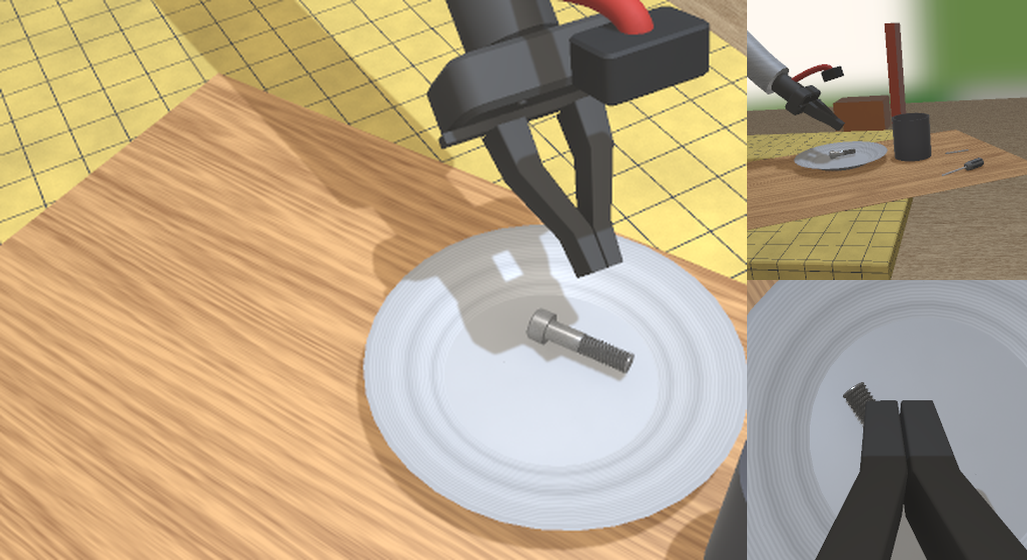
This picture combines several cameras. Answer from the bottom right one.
**Question:** distance from camera to the plate at x=990, y=387?
a. 180 mm
b. 85 mm
**Answer:** a

**Question:** distance from camera to pixel x=752, y=402?
a. 1322 mm
b. 317 mm
c. 648 mm
d. 156 mm
**Answer:** d

**Question:** distance from camera to pixel x=986, y=289?
a. 178 mm
b. 650 mm
c. 422 mm
d. 274 mm
**Answer:** a

**Question:** distance from camera to pixel x=945, y=313?
a. 94 mm
b. 180 mm
**Answer:** b

**Question:** distance from camera to pixel x=877, y=285?
a. 515 mm
b. 893 mm
c. 297 mm
d. 171 mm
**Answer:** d

**Question:** distance from camera to pixel x=753, y=297?
a. 270 mm
b. 174 mm
**Answer:** b

